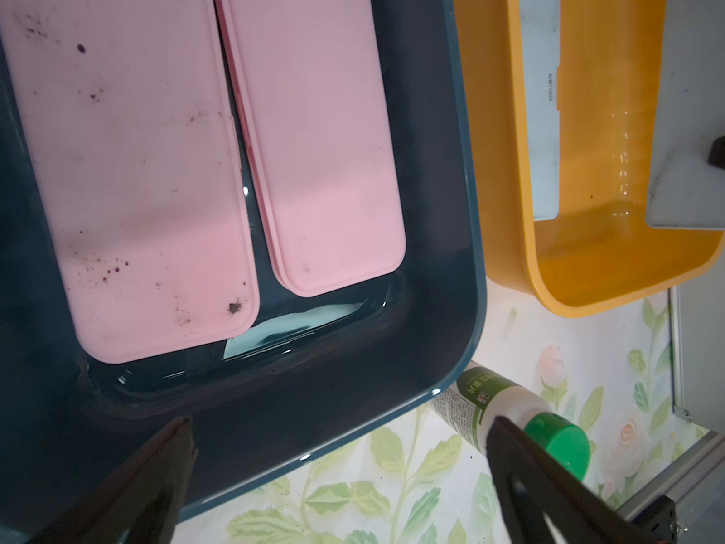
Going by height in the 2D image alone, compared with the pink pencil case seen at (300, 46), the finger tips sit lower.
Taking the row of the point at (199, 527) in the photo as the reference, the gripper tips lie above it.
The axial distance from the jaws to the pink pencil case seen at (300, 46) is 14.6 centimetres.
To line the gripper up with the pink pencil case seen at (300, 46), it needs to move 2.5 centimetres to the left.
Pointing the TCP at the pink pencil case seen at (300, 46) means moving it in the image up.
